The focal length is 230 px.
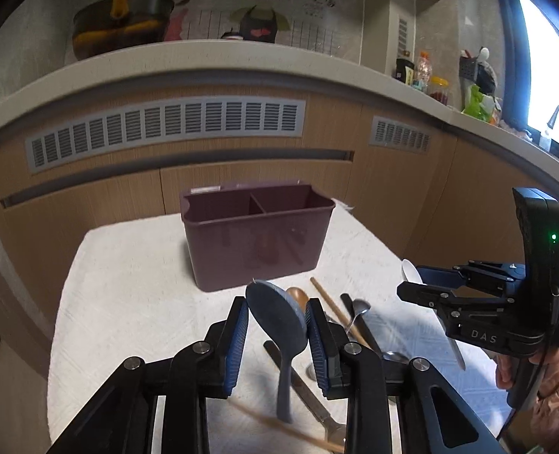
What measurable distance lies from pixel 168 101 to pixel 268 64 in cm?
18.6

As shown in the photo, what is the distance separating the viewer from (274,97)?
0.40m

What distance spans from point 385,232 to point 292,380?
686mm

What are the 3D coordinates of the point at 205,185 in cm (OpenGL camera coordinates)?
(-14.7, 8.5, -44.7)

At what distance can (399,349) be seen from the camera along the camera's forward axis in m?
0.22

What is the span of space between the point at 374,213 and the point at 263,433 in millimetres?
661

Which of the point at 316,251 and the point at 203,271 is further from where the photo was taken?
the point at 316,251

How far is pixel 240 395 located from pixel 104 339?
17.0cm

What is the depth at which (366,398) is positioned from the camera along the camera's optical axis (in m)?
0.05

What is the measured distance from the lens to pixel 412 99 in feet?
1.58

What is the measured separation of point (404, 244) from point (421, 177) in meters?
0.30

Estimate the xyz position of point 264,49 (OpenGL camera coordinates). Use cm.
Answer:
(-2.4, 31.5, -32.3)

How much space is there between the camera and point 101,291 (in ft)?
0.80

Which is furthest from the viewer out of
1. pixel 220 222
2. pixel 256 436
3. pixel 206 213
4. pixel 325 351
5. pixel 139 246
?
pixel 139 246

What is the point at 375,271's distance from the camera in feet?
1.14

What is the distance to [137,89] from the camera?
0.30 meters

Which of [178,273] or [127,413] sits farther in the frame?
[178,273]

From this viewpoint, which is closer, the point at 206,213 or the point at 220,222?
the point at 220,222

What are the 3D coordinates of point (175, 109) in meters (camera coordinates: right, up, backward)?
(-0.182, 0.212, -0.347)

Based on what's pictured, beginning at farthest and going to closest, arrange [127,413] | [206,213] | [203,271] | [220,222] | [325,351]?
[206,213]
[203,271]
[220,222]
[325,351]
[127,413]

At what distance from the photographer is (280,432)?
0.14 m

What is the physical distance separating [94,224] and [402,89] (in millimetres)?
782

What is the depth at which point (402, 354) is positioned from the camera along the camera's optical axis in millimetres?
218
